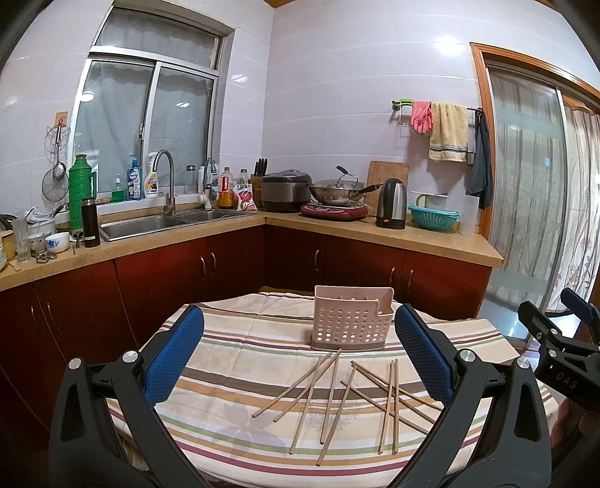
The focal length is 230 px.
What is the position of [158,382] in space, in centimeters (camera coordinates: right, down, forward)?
(-5.4, 5.3, 6.3)

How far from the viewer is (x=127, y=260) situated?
0.620 metres

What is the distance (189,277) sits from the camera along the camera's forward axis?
2.811ft

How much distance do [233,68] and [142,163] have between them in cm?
101.1

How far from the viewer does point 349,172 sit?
1.478 m

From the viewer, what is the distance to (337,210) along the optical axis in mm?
1131

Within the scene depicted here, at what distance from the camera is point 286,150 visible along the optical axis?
171.8 centimetres

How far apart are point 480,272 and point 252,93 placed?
1972mm

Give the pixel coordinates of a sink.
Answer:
[149,222]

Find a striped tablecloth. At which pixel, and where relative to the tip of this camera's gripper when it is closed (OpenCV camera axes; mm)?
(244, 360), offset (-123, 225, 322)

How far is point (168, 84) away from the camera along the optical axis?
1.173m

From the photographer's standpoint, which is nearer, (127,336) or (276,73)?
(127,336)

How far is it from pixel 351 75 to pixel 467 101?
81.5cm

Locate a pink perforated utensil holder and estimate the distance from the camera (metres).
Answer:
(350, 318), 0.473 metres

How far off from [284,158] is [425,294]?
1420 millimetres

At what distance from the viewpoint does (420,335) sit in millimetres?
87

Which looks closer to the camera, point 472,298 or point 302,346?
point 302,346

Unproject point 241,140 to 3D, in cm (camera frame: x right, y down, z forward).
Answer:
(-46.2, -79.6, 164.3)

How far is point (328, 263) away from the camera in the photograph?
3.435ft

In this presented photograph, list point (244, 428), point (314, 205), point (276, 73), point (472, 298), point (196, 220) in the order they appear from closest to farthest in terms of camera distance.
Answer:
point (244, 428)
point (472, 298)
point (196, 220)
point (314, 205)
point (276, 73)
